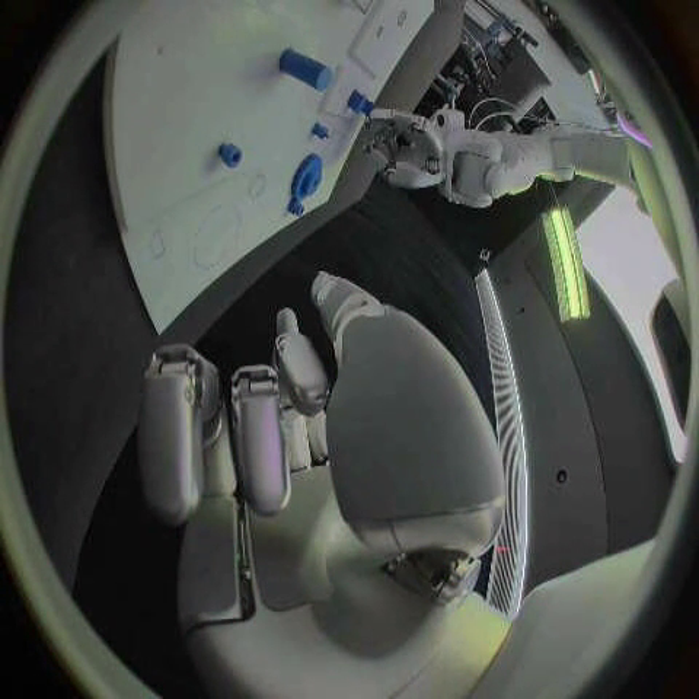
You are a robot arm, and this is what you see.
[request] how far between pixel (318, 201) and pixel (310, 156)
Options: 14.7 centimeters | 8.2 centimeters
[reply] 14.7 centimeters
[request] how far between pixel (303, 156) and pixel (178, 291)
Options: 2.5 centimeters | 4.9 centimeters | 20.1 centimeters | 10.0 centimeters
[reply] 20.1 centimeters
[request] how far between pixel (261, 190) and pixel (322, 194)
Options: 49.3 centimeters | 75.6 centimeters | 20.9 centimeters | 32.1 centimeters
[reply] 20.9 centimeters
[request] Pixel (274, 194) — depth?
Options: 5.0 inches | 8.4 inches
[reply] 8.4 inches
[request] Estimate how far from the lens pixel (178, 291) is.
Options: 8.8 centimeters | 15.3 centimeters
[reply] 15.3 centimeters
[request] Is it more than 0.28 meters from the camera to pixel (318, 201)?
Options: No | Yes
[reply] Yes
